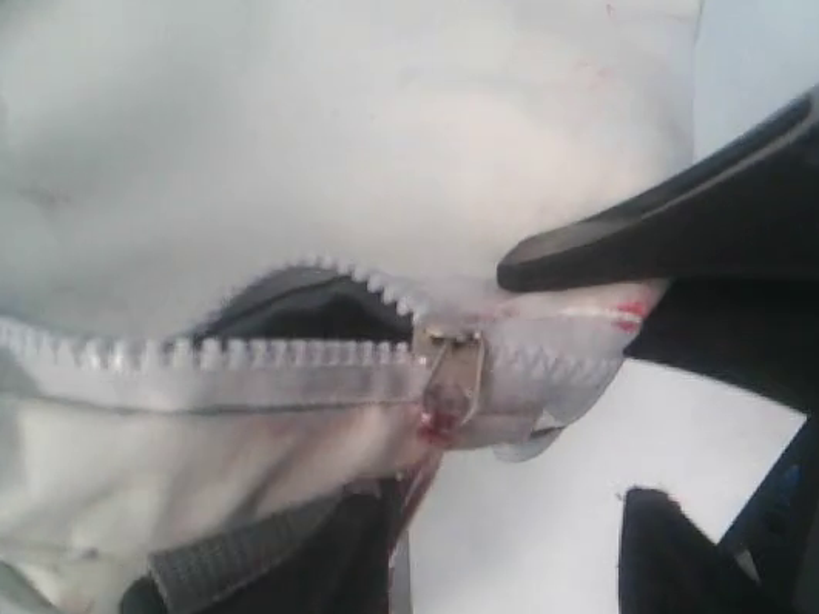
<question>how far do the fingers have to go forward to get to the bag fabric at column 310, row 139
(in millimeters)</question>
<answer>172 mm</answer>
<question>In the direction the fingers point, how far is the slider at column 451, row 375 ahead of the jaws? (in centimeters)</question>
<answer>1.7 cm</answer>
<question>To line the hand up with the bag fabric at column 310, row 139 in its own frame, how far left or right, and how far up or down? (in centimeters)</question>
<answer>Left: 6.5 cm; up: 4.3 cm</answer>
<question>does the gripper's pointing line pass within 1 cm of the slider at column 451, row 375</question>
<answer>No</answer>
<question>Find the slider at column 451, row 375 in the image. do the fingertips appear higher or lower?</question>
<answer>Lower</answer>
